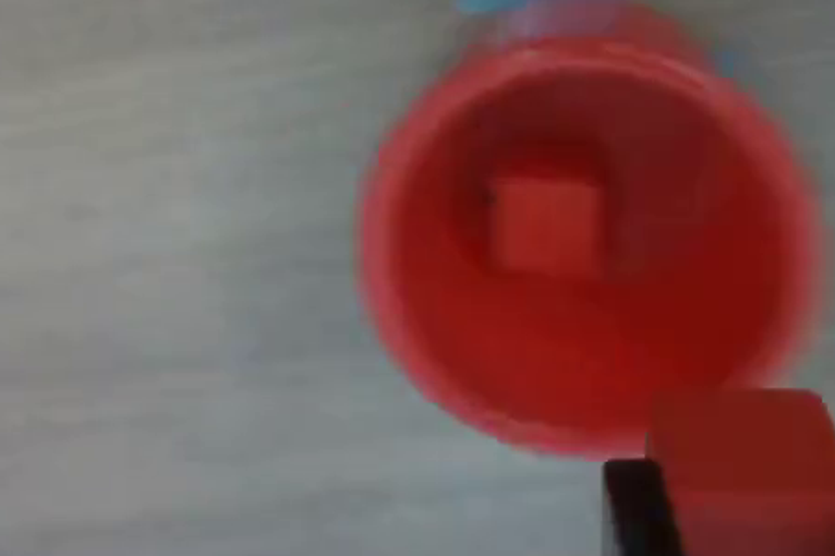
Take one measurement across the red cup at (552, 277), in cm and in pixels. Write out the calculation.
Actual size ≈ 9.3 cm
Edges: (432, 398), (737, 92)
Size in the image = sqrt((737 - 432)^2 + (398 - 92)^2) = 432 px
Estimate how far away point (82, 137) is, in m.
0.31
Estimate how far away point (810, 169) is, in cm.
30.2
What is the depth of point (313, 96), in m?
0.30
